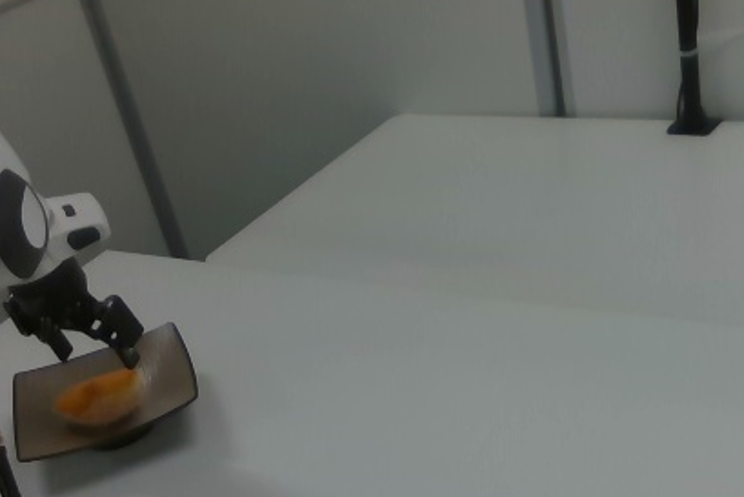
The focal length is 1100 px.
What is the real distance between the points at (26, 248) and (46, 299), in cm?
15.8
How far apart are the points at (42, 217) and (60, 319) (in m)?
0.19
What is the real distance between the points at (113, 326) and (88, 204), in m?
0.14
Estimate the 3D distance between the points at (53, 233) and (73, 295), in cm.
8.4
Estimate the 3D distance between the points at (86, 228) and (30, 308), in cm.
11.5
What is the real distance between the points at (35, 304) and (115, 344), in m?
0.10
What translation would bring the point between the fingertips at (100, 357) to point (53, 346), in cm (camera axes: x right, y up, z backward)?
-5.1, 1.3, 1.3
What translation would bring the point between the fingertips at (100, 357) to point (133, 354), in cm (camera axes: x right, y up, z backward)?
4.8, 0.4, 3.3
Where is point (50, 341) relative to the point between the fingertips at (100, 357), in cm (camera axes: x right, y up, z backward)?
-5.3, 1.9, 1.7
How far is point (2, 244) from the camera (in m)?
1.00
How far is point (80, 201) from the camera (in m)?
1.18
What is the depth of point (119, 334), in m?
1.22
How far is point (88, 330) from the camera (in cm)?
122.5
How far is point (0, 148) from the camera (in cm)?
106.2
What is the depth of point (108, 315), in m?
1.20
